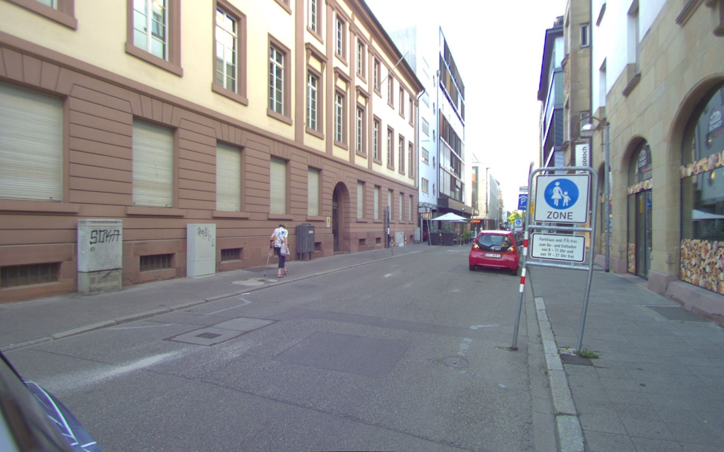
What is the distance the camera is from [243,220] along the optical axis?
41.1 feet

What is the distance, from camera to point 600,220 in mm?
4436

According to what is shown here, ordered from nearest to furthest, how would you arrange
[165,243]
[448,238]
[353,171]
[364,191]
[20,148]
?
[20,148]
[165,243]
[353,171]
[364,191]
[448,238]

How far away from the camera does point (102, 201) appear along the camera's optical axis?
8325mm

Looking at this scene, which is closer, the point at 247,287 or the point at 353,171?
the point at 247,287

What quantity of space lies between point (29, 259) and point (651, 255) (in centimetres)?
1384

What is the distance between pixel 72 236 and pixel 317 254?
10.1 meters

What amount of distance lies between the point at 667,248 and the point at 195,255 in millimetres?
11156

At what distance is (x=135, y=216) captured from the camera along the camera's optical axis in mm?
9082

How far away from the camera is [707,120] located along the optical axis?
7.26 meters

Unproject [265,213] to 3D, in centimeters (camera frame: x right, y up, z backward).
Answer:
(-330, 39, -1366)

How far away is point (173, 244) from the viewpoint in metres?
9.95

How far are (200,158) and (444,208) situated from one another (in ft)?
109

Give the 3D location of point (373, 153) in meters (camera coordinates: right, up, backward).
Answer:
(1.07, 4.40, -23.80)

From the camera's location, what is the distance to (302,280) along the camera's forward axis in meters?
11.1

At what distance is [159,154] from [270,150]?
4.56 meters

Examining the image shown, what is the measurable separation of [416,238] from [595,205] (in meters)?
28.1

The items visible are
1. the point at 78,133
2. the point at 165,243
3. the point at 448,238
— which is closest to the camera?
the point at 78,133

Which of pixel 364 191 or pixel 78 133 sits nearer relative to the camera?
pixel 78 133

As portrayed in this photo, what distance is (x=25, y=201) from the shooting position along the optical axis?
6.96 m

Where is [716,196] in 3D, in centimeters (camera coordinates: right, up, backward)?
(690, 54, -721)

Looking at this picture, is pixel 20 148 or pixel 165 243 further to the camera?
pixel 165 243

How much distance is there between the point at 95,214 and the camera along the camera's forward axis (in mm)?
8205
